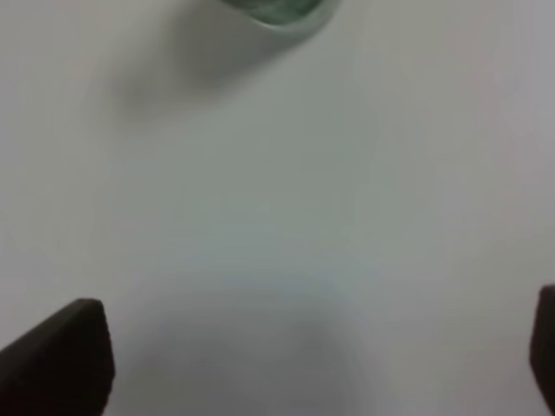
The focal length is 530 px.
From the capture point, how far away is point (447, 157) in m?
0.23

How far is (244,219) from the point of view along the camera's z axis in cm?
27.9

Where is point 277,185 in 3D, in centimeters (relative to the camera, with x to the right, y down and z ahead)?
(0.0, -1.1, 27.0)

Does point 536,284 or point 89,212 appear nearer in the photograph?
point 536,284

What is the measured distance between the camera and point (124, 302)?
0.32 m

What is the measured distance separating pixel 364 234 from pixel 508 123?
0.08m

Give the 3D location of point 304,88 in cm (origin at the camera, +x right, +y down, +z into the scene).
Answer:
(1.3, -5.9, 26.2)

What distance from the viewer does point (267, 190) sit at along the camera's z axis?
27.2cm

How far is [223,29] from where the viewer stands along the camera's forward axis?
0.28 meters

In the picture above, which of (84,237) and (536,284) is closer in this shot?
(536,284)

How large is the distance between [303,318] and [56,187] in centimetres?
18.2

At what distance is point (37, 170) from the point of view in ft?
1.13

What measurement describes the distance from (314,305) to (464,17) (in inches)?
5.83

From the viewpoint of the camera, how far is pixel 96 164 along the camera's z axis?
0.32 meters

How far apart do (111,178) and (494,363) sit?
0.23 metres

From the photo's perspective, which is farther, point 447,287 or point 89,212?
point 89,212

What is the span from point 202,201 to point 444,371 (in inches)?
5.80

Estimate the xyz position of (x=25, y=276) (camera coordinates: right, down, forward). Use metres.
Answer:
(-0.165, 0.045, 0.351)

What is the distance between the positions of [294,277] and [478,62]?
0.13m

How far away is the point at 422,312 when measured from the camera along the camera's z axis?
24.0cm

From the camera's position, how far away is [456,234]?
0.765 ft
